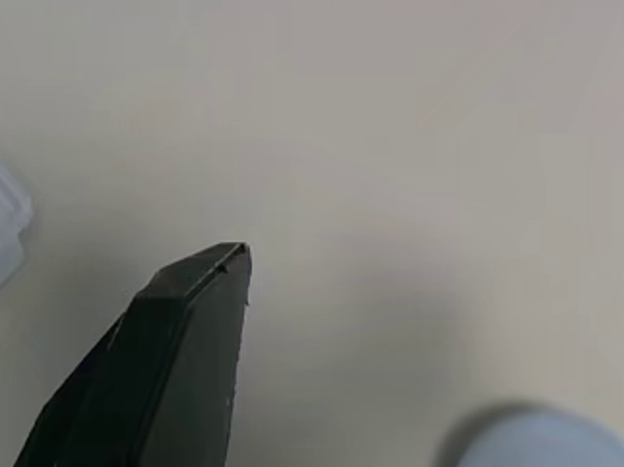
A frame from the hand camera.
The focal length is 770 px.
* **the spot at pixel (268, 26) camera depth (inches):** 10.8
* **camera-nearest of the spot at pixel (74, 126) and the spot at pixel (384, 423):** spot at pixel (384, 423)
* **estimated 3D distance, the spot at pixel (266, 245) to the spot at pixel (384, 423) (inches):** 2.5
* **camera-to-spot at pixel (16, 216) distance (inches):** 9.1
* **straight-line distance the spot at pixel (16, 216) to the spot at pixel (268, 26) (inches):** 4.2
